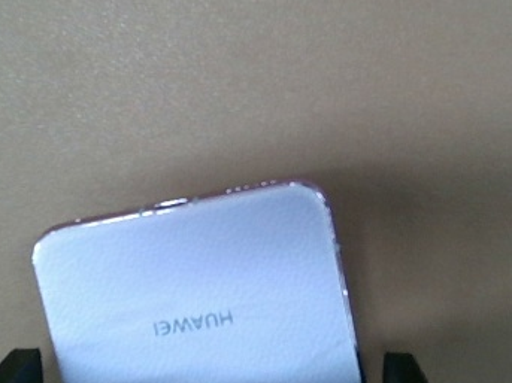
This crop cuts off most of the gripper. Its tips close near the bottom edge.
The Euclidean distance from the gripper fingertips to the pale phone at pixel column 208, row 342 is 4 cm.
